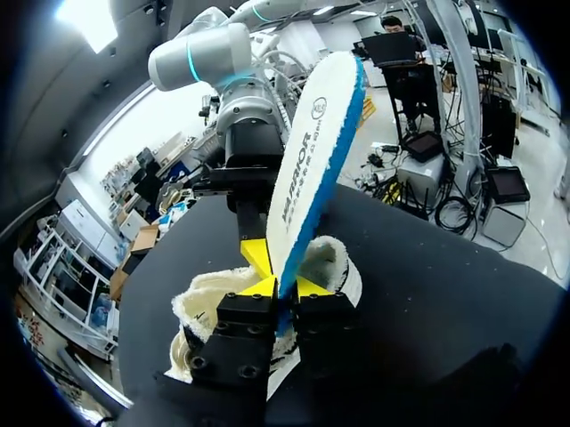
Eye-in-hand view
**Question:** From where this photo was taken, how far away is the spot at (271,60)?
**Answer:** Approximately 112.9 cm.

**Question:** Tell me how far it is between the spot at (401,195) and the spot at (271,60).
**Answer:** Approximately 134.8 cm.

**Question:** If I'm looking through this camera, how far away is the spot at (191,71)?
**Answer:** Approximately 18.4 cm.

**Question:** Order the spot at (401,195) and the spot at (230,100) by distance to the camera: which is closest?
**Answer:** The spot at (230,100).

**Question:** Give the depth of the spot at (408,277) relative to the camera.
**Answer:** Approximately 14.7 cm.

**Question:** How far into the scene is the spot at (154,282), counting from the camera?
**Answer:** Approximately 36.0 cm.

